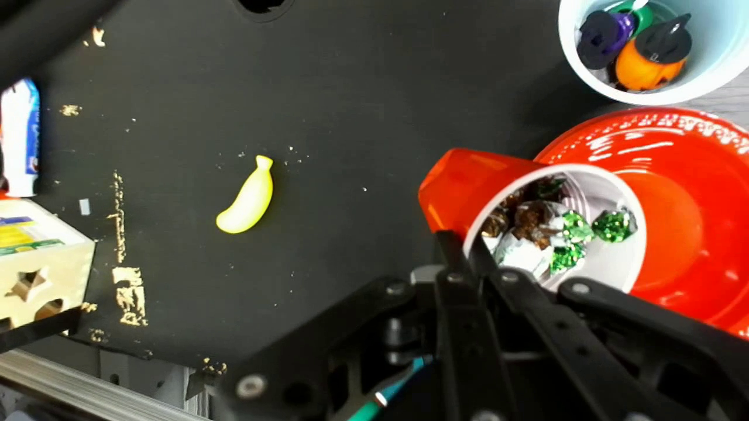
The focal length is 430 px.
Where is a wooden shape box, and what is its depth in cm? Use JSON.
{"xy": [47, 263], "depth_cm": 51.6}
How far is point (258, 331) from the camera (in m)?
0.487
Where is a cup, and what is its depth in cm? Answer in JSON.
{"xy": [463, 180], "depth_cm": 19.3}
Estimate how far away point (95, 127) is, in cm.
53.5
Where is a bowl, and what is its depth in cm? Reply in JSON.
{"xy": [722, 216], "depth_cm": 30.7}
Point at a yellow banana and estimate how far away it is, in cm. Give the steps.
Pixel: (249, 202)
Edge pixels: (228, 233), (272, 166)
Size in pixels = √((272 - 228)² + (233 - 166)²) = 80 px
Physical size ≈ 8.5 cm
Depth = focal length · physical size / size in pixels = 430 · 8.5 / 80 = 45.7 cm
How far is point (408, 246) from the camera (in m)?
0.408
